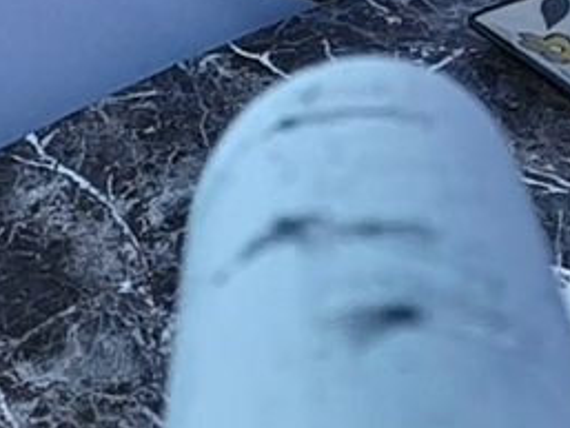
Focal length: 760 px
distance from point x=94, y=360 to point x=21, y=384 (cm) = 4.0
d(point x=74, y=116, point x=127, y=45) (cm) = 8.2
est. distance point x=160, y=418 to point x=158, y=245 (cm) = 11.2
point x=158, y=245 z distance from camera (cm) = 41.0
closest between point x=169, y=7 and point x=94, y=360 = point x=94, y=360
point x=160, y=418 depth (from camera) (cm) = 32.6
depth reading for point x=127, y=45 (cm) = 57.3
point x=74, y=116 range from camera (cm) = 52.4
